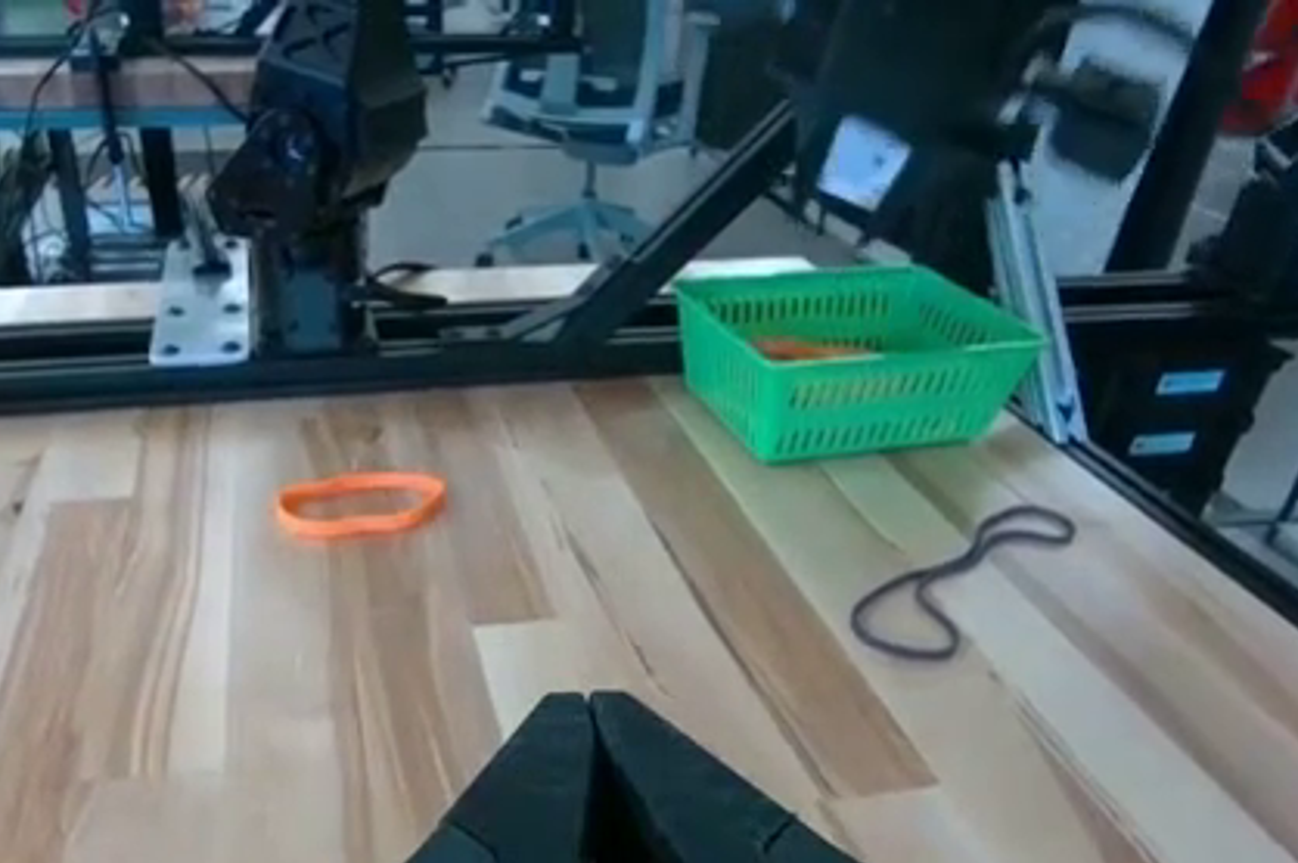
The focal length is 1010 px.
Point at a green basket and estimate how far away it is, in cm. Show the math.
Pixel: (920, 392)
Edges: (687, 373), (1037, 350)
Apparent size = sqrt((1037 - 687)^2 + (373 - 350)^2) = 351 px
Real size: about 16.3 cm
Depth = focal length * real size / apparent size = 1010 * 16.3 / 351 = 46.9 cm
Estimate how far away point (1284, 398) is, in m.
2.382
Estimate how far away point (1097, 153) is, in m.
0.374
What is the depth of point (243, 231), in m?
0.489
